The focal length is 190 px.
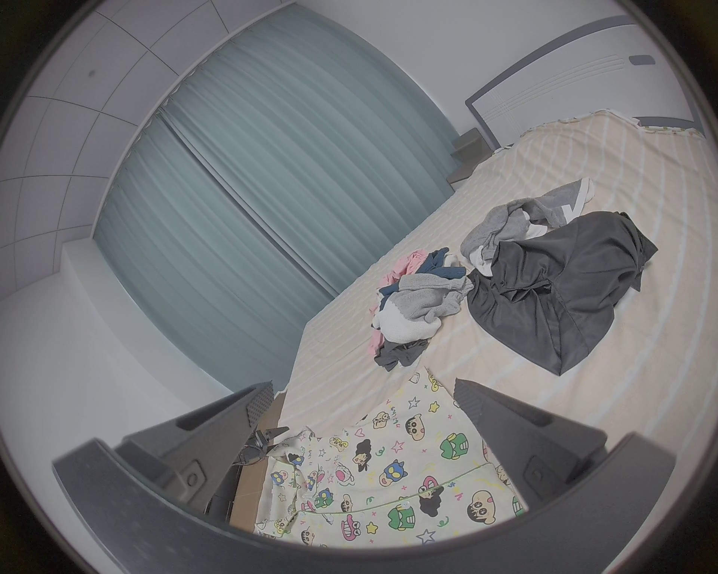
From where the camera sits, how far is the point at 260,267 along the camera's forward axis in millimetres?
1437

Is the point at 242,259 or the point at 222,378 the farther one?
the point at 222,378

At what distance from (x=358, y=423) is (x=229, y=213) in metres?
1.594

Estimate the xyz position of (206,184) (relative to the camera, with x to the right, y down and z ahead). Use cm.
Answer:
(-120.3, -80.7, 116.4)

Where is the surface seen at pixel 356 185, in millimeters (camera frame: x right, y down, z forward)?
(-16, -760, 1343)

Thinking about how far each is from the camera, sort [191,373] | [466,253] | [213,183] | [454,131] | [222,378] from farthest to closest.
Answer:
[222,378], [191,373], [454,131], [213,183], [466,253]

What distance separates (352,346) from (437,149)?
1648 millimetres

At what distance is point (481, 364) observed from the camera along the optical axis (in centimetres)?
30.9

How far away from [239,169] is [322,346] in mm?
1400

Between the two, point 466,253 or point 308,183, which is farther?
point 308,183

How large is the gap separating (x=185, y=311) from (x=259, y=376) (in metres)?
0.975

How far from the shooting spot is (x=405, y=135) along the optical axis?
125.4 cm

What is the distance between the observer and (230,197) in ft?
4.044

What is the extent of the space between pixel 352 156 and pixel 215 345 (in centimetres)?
205.2

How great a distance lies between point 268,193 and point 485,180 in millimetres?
1425

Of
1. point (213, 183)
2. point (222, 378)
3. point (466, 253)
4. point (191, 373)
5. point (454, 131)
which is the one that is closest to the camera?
point (466, 253)

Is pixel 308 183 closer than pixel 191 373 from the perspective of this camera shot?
Yes

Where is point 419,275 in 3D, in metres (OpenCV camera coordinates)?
(0.162, -0.031, 0.503)

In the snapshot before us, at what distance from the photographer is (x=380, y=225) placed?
1.467m

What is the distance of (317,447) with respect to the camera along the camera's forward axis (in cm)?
41.7

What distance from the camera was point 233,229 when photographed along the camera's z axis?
131.2cm

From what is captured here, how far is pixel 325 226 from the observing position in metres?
1.409

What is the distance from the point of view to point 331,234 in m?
1.435
